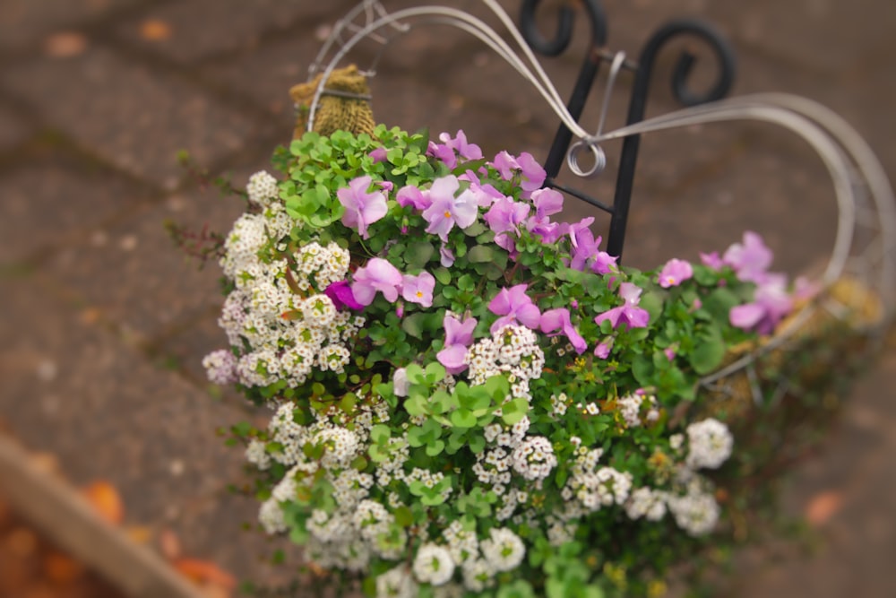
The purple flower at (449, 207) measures 3cm across.
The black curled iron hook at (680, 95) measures 5cm across.
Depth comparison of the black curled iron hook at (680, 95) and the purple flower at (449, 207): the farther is the black curled iron hook.
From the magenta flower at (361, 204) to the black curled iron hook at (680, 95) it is 25cm.
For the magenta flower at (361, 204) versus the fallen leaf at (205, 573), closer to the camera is the magenta flower.
